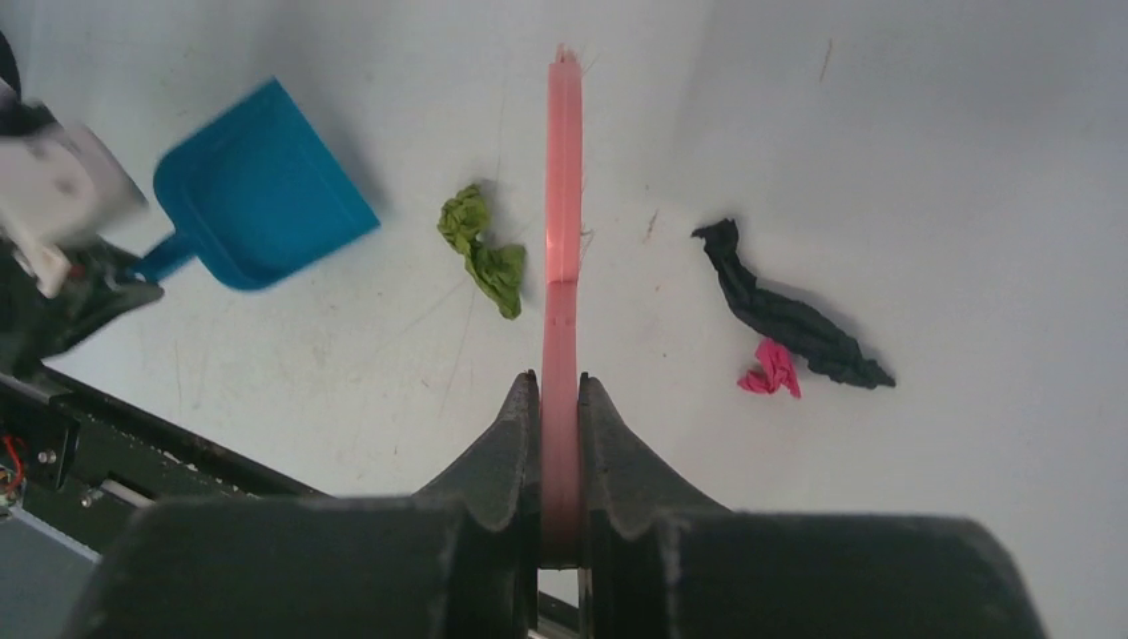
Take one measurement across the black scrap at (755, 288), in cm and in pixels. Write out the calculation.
Real size ~ 13.3 cm
Edge pixels: (696, 230), (857, 387)
Apparent size = sqrt((857 - 696)**2 + (387 - 230)**2) = 225 px
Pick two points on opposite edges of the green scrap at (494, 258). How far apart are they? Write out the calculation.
Real size ~ 7.9 cm
Edge pixels: (451, 197), (520, 294)
Apparent size = sqrt((520 - 451)**2 + (294 - 197)**2) = 119 px
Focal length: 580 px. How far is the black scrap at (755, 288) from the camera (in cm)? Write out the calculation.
Distance = focal length * real size / apparent size = 580 * 13.3 / 225 = 34.3 cm
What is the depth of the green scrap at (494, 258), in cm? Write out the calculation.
Distance = focal length * real size / apparent size = 580 * 7.9 / 119 = 38.5 cm
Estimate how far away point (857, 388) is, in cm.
34.4
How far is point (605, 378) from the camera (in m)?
0.387
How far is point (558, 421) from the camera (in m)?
0.111
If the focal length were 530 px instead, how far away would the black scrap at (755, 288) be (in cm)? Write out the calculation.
Distance = focal length * real size / apparent size = 530 * 13.3 / 225 = 31.3 cm
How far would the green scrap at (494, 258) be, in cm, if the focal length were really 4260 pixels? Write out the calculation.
Distance = focal length * real size / apparent size = 4260 * 7.9 / 119 = 282.8 cm
